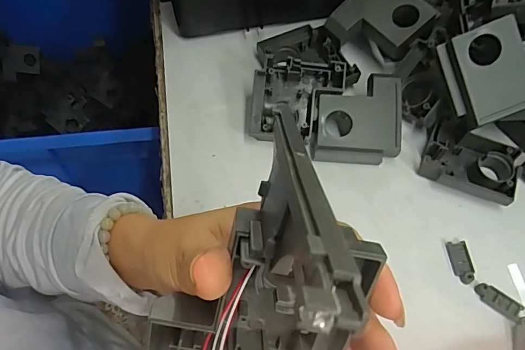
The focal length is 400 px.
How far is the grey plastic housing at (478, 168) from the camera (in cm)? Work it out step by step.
Endpoints: (423, 148), (518, 182)
True size ≈ 9.0 cm
Size in pixels = √((518 − 423)² + (182 − 148)²) = 101 px
Depth = focal length × true size ÷ size in pixels = 400 × 9.0 ÷ 101 = 35.6 cm
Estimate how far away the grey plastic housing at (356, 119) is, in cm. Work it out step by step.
Endpoints: (314, 121), (401, 121)
True size ≈ 7.9 cm
Size in pixels = 401 − 314 = 87 px
Depth = focal length × true size ÷ size in pixels = 400 × 7.9 ÷ 87 = 36.3 cm
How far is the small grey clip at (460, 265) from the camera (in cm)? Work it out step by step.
Endpoints: (453, 241), (468, 284)
True size ≈ 3.8 cm
Size in pixels = √((468 − 453)² + (284 − 241)²) = 46 px
Depth = focal length × true size ÷ size in pixels = 400 × 3.8 ÷ 46 = 33.0 cm
